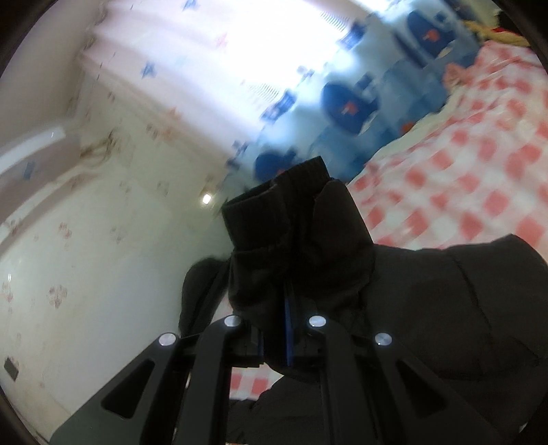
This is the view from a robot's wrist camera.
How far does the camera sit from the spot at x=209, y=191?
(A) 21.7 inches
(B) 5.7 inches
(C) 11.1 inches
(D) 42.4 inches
(D)
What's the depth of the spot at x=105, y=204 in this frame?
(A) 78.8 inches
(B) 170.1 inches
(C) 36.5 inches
(C)
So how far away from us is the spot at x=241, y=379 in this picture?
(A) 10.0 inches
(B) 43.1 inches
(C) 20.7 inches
(C)
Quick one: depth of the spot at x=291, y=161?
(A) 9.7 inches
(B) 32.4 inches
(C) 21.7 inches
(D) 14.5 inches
(B)
